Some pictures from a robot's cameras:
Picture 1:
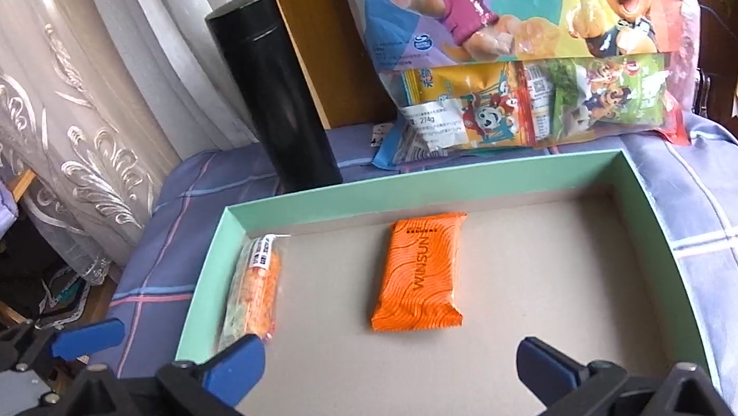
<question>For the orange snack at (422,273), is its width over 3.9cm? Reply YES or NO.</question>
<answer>YES</answer>
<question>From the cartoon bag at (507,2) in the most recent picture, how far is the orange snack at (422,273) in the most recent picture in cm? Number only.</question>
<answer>24.1</answer>
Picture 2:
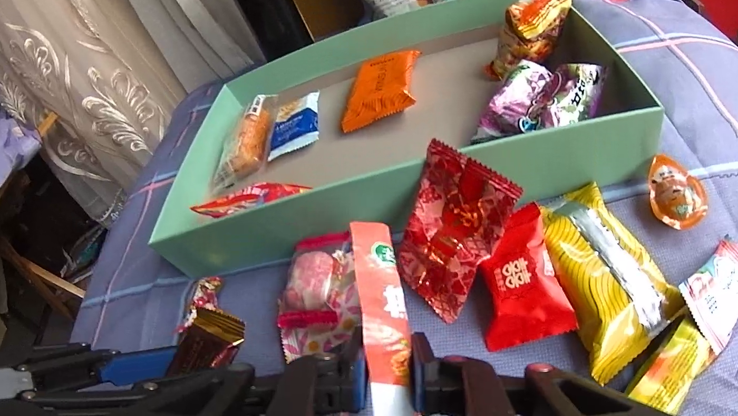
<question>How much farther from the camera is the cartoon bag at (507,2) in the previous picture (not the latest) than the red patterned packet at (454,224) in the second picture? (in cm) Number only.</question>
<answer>7.4</answer>
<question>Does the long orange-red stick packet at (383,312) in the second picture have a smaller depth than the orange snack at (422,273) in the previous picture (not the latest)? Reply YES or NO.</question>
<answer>YES</answer>
